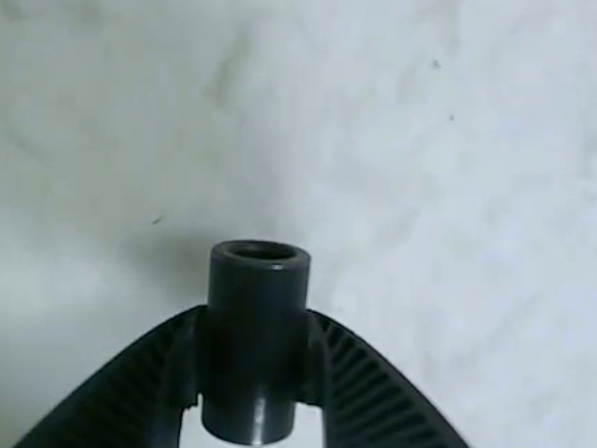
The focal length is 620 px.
Prompt: In three-dimensional space, how far apart are the spot at (518, 132) and the black sleeve at pixel (255, 273)? Roughly is fine.
Response: About 65 mm.

Prompt: What's the range from the camera to the spot at (268, 411)? Roughly is fine.
Response: About 121 mm.

Prompt: Is it the spot at (517, 196) or the spot at (378, 384) that's farther from the camera?
Response: The spot at (517, 196).

Prompt: Find the real distance, not the image one, between the spot at (517, 196) and the spot at (42, 15). Roughly is fine.
Response: About 106 mm.

Prompt: What is the depth value of the black sleeve at pixel (255, 273)? Roughly is fine.
Response: About 115 mm.

Prompt: Pick the nearer of the spot at (466, 390) and the spot at (42, 15).
Response: The spot at (42, 15).

Prompt: camera to the spot at (518, 132) distance pls
Roughly is fine.
Response: About 136 mm.

